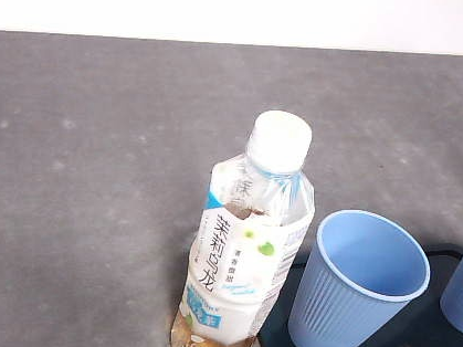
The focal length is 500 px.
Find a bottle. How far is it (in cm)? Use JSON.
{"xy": [258, 213], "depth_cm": 26.3}
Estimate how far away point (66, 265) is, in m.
0.418
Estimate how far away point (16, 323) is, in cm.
37.5
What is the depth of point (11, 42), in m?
0.605
